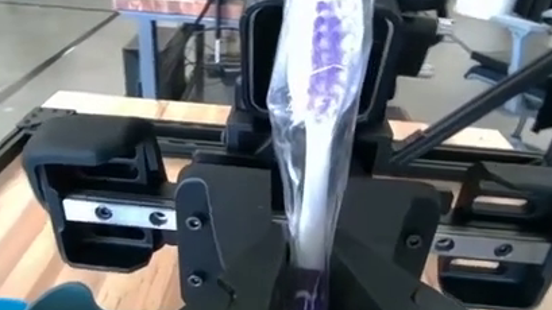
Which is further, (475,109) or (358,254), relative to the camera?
(475,109)

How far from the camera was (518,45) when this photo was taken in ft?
6.086

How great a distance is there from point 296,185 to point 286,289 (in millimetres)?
21

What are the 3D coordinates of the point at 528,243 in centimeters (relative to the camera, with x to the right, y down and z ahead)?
(8.7, 3.0, 15.0)

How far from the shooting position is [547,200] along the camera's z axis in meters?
0.145

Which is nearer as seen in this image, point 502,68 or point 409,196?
point 409,196

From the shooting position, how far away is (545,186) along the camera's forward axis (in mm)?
141

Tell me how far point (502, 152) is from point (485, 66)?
66.41 inches

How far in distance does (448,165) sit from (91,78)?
299.2cm

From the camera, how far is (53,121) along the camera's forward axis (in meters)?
0.157

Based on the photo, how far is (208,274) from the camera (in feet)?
0.434

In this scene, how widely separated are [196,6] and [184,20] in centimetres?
6.8

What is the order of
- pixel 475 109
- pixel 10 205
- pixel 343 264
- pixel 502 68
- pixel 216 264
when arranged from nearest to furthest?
pixel 343 264
pixel 216 264
pixel 10 205
pixel 475 109
pixel 502 68

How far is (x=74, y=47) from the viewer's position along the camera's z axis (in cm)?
365.2

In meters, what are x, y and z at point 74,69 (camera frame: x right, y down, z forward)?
(-1.498, -0.636, 3.232)

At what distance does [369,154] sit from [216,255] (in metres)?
0.066

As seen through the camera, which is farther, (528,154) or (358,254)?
(528,154)

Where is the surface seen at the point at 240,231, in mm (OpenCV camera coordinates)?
(-11, 23, 130)

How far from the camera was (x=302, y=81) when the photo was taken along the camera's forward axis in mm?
90

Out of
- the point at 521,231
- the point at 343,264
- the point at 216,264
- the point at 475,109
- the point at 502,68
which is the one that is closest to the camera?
the point at 343,264

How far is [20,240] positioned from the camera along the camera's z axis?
17.04 inches

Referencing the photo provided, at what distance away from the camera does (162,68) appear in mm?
1749

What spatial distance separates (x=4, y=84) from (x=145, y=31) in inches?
76.59
